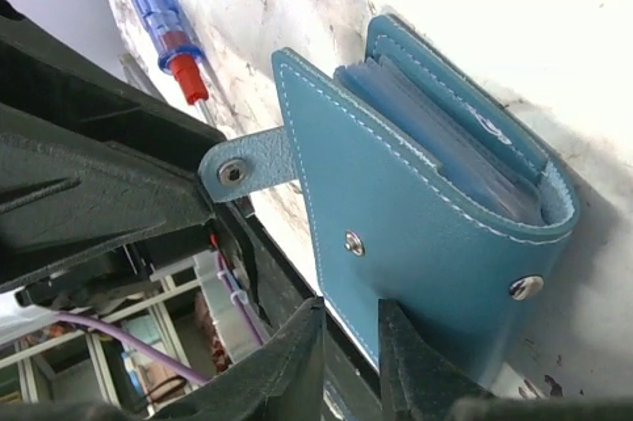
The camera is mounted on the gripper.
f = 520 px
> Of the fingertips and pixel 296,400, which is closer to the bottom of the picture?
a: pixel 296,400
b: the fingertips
a
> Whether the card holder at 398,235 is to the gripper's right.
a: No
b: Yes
b
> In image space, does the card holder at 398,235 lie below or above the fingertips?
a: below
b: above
b
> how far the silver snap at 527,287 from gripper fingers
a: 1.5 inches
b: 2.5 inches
b
